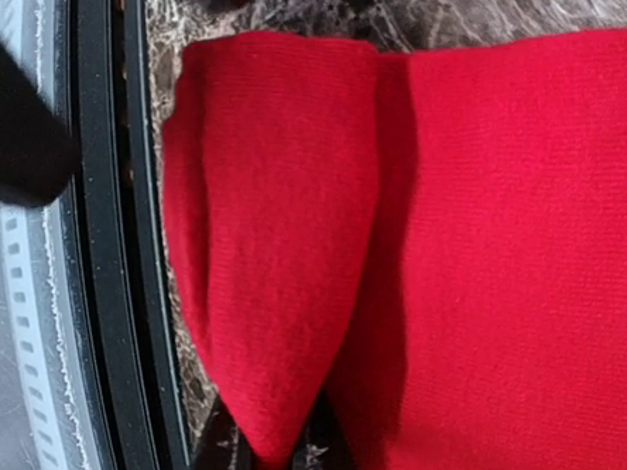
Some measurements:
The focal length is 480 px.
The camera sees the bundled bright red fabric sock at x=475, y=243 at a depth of 2.6 inches.
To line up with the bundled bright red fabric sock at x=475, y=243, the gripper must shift right.
